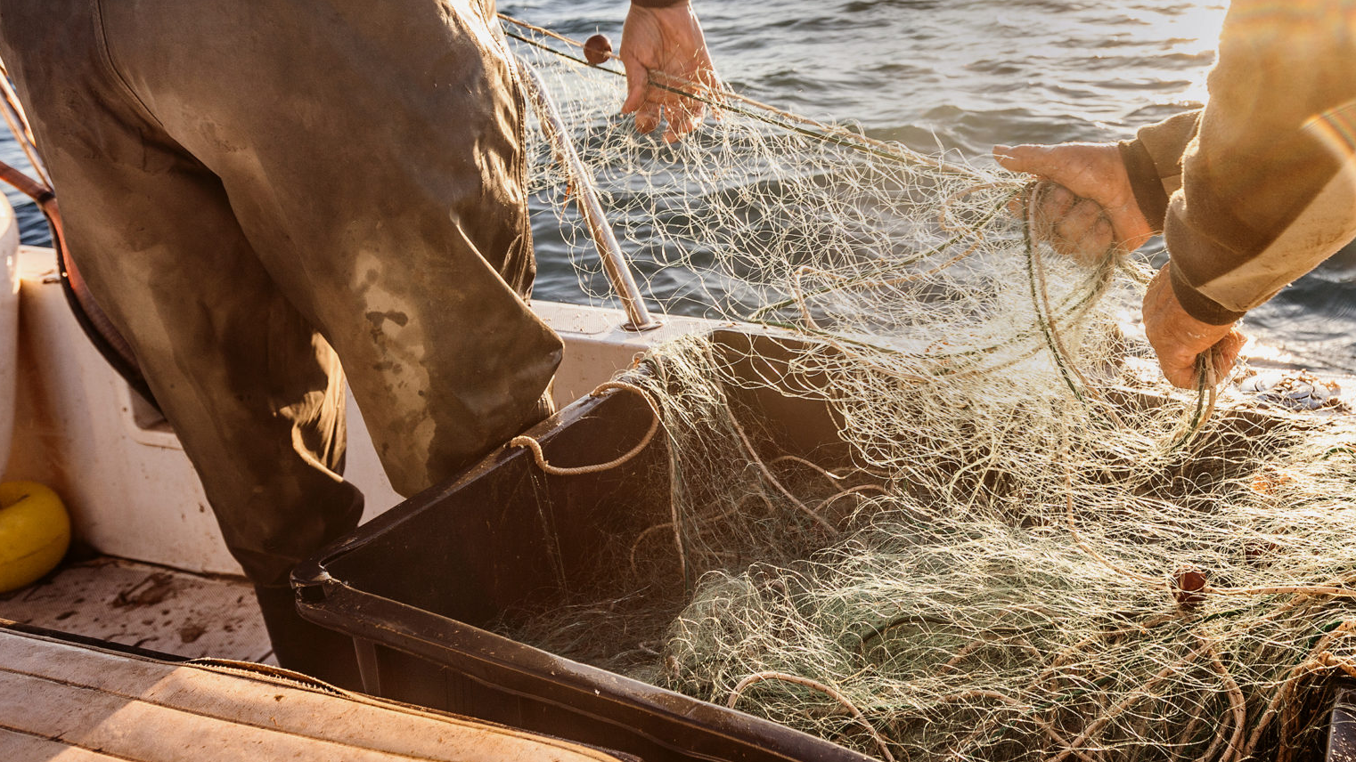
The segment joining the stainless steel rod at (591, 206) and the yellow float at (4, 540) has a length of 86.7 cm.
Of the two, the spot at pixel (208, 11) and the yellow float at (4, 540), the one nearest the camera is the spot at pixel (208, 11).
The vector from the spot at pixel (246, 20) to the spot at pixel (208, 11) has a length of 2.8 cm.
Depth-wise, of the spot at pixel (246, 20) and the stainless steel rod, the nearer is the spot at pixel (246, 20).
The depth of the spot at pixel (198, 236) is 100.9 cm.
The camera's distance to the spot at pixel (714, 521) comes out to 135.1 cm.
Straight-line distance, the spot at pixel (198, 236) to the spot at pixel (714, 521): 61.5 cm.
